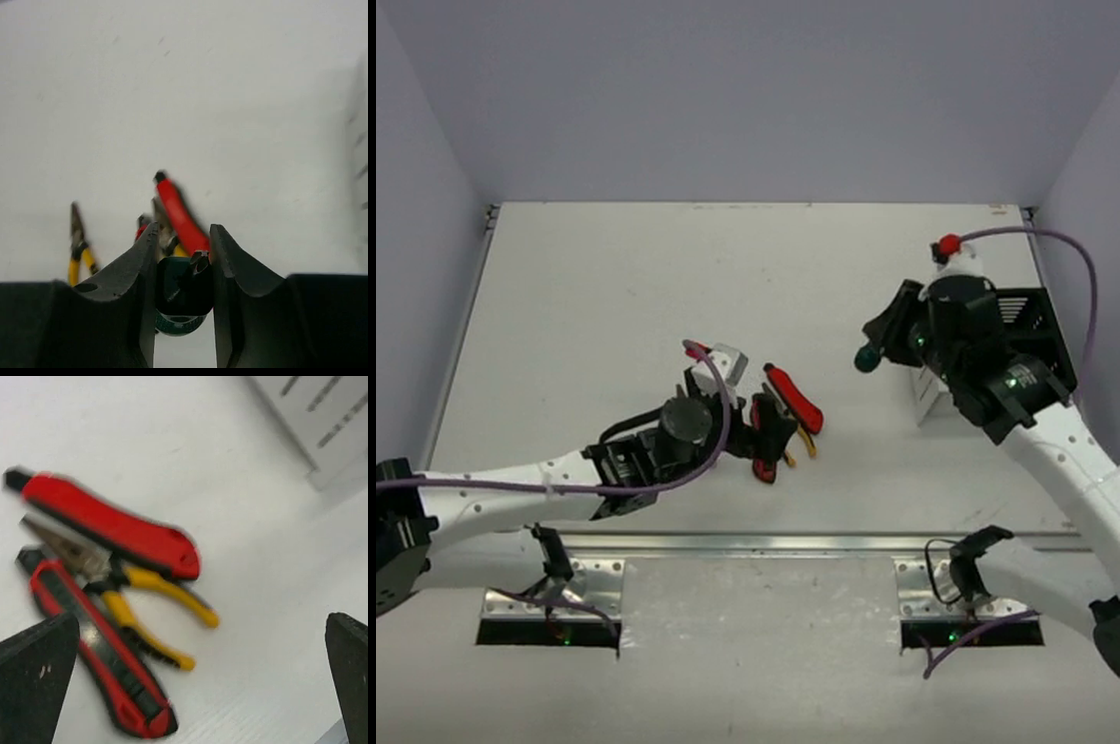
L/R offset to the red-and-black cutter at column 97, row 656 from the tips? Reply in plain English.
Should be 73 millimetres left.
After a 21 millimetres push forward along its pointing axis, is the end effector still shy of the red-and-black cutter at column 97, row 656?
yes
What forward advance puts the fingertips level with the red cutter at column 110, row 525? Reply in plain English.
139 millimetres forward.
